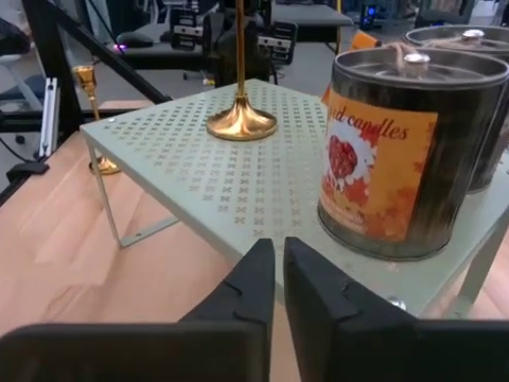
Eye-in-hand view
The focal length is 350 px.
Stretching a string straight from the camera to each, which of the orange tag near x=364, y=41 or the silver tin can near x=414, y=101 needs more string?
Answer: the orange tag
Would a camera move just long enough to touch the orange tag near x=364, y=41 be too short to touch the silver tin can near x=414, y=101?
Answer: no
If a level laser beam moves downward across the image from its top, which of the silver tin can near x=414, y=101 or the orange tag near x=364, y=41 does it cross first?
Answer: the orange tag
